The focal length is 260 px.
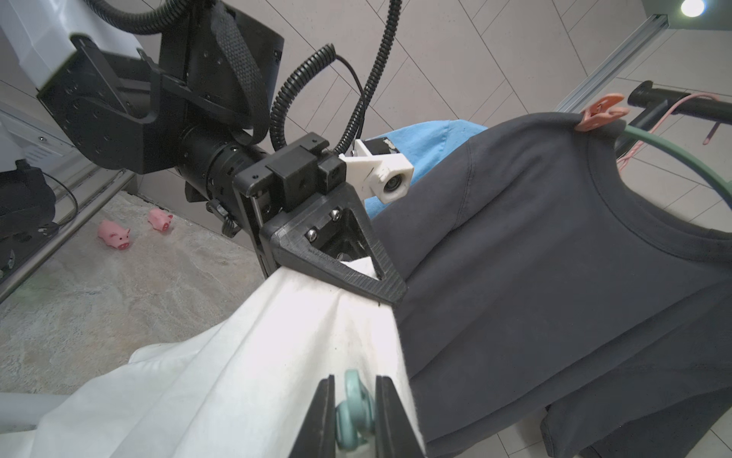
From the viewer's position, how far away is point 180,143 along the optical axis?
19.5 centimetres

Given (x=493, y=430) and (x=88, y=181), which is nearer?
(x=493, y=430)

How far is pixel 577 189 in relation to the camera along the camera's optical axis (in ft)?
0.926

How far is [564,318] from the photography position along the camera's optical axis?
309mm

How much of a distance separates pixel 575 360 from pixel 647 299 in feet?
0.320

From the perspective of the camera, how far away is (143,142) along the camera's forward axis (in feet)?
0.586

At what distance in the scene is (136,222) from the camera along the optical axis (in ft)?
1.677

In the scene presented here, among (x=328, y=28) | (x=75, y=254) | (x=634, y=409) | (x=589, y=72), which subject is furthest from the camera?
(x=589, y=72)

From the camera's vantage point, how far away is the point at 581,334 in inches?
11.92

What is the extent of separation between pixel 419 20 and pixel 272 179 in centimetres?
54.7

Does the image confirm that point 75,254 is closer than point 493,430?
No

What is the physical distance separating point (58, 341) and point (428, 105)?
73.3 centimetres

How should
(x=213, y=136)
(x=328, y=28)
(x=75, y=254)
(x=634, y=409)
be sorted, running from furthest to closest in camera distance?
(x=328, y=28)
(x=75, y=254)
(x=634, y=409)
(x=213, y=136)

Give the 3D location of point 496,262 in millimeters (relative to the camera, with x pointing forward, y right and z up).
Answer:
(319, 176, -23)

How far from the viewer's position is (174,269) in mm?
499

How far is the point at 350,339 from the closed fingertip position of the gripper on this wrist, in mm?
38

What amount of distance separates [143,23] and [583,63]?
0.797 metres

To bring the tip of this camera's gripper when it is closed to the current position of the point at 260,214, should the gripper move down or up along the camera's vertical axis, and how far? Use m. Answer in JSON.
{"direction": "up", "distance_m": 0.066}

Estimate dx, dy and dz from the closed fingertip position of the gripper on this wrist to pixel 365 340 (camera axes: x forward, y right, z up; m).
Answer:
(0.036, 0.005, 0.004)

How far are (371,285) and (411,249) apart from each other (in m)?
0.203

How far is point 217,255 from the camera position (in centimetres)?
59.5

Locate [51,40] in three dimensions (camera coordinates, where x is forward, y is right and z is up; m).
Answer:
(0.162, -0.190, 0.119)

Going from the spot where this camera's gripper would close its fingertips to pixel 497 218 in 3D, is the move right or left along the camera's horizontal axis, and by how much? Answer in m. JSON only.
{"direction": "right", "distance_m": 0.174}

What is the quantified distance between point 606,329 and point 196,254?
0.688 meters

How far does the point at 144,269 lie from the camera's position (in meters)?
0.461

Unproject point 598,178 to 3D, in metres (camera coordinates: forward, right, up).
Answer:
(0.276, 0.263, 0.065)
